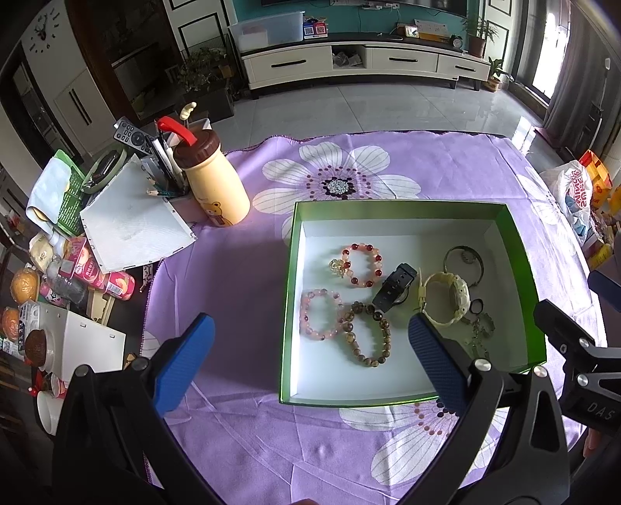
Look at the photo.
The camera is 10.7 inches above the table.
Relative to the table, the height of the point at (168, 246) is 1.8 inches.
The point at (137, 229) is 2.6 inches above the table.
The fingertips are 5.6 inches off the table.
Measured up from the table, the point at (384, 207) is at 2.4 inches.
